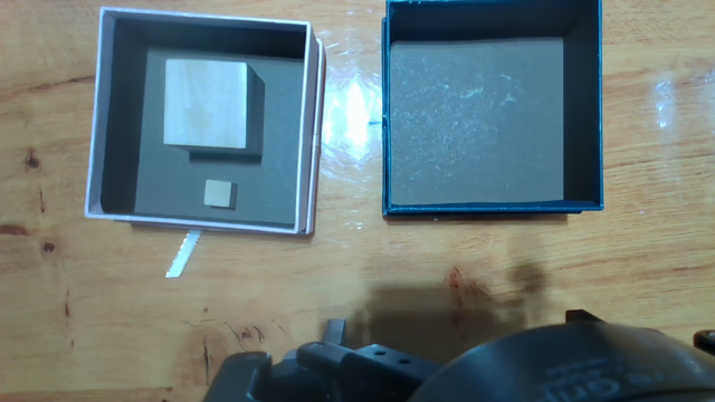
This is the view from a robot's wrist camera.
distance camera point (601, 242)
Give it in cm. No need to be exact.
Point (601, 242) sits about 43 cm away.

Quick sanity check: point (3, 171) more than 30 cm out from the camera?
Yes

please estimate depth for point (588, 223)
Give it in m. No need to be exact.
The depth is 0.43 m.

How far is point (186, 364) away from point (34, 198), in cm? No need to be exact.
19 cm or so.

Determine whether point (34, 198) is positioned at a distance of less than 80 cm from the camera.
Yes

